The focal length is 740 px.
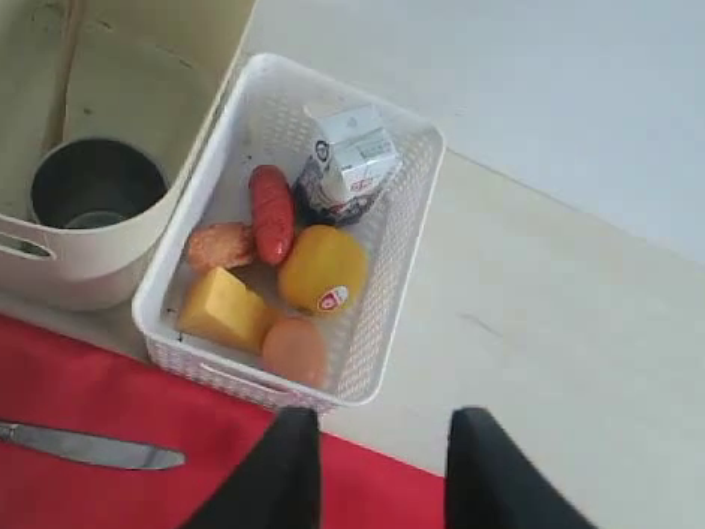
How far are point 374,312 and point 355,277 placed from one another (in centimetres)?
2.7

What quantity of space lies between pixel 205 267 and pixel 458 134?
0.244 metres

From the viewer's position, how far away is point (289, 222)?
0.503m

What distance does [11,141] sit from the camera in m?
0.521

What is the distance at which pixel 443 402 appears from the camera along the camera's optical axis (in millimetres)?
533

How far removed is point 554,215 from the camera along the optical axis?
0.626 meters

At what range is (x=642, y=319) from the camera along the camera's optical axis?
60.7 cm

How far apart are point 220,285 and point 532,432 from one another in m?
0.252

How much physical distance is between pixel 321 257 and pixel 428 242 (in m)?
0.124

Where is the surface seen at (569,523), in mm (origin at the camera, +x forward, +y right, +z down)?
(82, 24, 29)

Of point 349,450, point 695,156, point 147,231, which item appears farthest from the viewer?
point 695,156

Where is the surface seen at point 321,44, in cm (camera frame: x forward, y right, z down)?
(57.2, -2.4, -17.1)

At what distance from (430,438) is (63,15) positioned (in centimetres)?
41.7

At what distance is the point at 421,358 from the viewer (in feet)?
1.779

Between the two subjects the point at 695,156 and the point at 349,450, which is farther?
the point at 695,156

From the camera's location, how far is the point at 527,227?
61.4 centimetres

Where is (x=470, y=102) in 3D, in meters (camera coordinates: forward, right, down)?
(0.567, 0.092, -0.125)

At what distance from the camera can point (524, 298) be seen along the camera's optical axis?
1.923ft

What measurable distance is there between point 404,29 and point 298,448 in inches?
18.54

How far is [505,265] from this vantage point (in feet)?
1.945

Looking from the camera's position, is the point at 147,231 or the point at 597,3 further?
the point at 597,3

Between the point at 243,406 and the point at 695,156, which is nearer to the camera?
the point at 243,406

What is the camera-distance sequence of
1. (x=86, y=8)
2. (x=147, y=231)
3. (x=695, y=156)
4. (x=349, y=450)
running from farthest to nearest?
(x=86, y=8) → (x=695, y=156) → (x=349, y=450) → (x=147, y=231)
